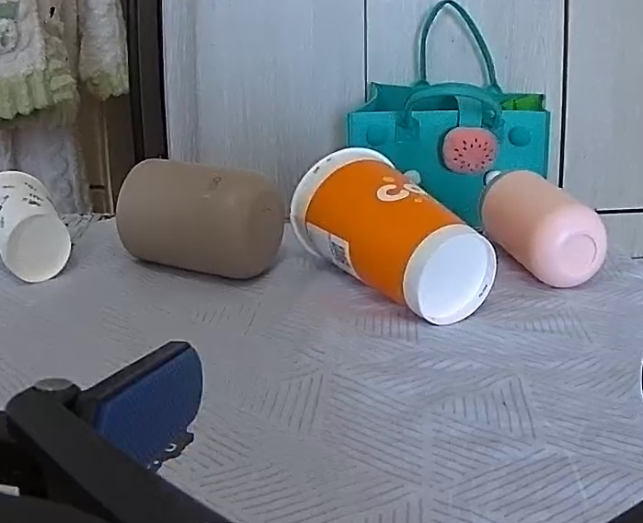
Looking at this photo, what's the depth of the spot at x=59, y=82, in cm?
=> Estimated at 92.0 cm.
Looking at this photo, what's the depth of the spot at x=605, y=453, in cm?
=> Estimated at 27.4 cm.
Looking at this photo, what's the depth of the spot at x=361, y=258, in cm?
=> Estimated at 42.9 cm.
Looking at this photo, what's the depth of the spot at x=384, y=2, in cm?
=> Estimated at 109.0 cm.
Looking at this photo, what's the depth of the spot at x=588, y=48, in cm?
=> Estimated at 109.8 cm.
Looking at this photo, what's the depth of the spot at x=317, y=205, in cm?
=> Estimated at 46.1 cm.
